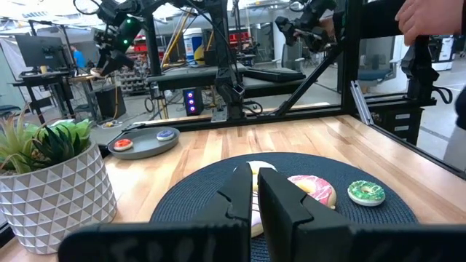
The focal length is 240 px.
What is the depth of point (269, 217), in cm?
8.3
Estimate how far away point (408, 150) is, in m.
0.51
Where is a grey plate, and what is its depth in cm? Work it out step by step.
Pixel: (148, 148)
Endpoints: (109, 149), (179, 136)
Apparent size = √((179 − 109)² + (149 − 136)²) = 71 px
True size ≈ 18.5 cm
Depth = focal length × true size / apparent size = 240 × 18.5 / 71 = 62.5 cm
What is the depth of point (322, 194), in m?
0.33
